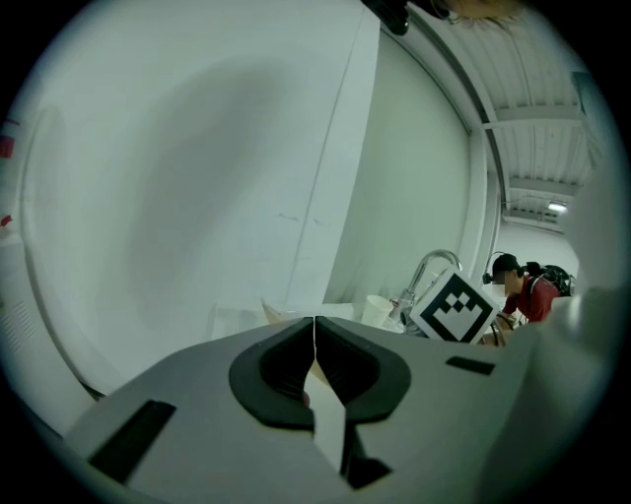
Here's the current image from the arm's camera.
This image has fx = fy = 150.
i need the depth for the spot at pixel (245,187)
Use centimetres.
24 centimetres.
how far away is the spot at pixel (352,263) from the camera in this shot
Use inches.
22 inches.
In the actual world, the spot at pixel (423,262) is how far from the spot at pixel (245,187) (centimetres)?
49 centimetres.
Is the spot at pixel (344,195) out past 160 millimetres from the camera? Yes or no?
Yes.
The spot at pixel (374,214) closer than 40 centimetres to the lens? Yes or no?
No.
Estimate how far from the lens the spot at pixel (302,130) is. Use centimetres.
25 centimetres.
